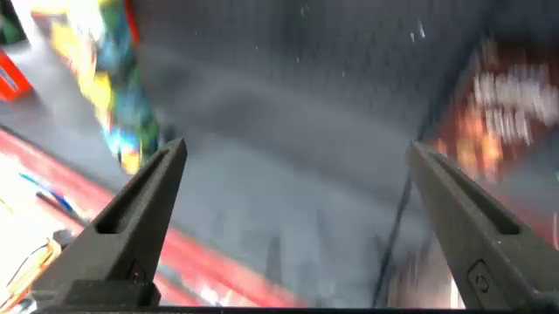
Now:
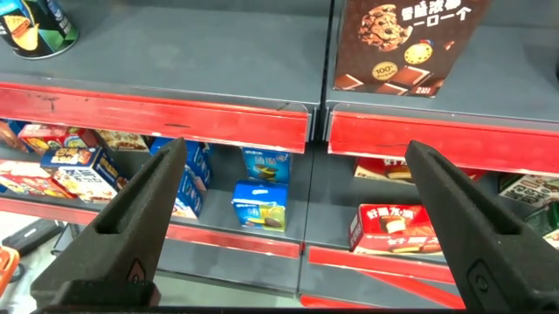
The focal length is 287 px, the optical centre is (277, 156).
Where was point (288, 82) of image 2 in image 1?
[339, 284]
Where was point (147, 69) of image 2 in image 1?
[219, 222]
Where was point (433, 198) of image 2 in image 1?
on the gripper
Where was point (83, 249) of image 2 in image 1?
on the gripper
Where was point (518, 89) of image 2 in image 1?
out of view
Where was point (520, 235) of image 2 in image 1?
on the gripper
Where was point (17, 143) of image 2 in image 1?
hidden
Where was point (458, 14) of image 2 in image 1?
out of view
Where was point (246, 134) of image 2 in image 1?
out of view
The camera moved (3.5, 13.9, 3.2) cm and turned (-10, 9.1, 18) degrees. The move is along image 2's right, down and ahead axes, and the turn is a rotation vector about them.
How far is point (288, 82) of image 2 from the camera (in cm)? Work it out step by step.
Same point in image 1: (339, 284)
Lens distortion: small
With the camera's turn undone = (339, 284) rotated by (10, -9.1, -18) degrees = (317, 210)
Shift in y = 210 - 82 = 128 px
Pixels from centre = 210 - 156 = 54 px
Depth = (focal length · move down - pixels from centre · move ahead) / shift = (287 · 13.9 - 54 · 3.2) / 128 = (3989.3 - 172.8) / 128 = 3816.5 / 128 = 29.8 cm
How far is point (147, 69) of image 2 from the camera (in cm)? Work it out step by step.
Same point in image 1: (219, 222)
Lens distortion: small
With the camera's turn undone = (219, 222) rotated by (10, -9.1, -18) degrees = (189, 195)
Shift in y = 195 - 69 = 126 px
Pixels from centre = 195 - 156 = 39 px
Depth = (focal length · move down - pixels from centre · move ahead) / shift = (287 · 13.9 - 39 · 3.2) / 126 = (3989.3 - 124.8) / 126 = 3864.5 / 126 = 30.7 cm
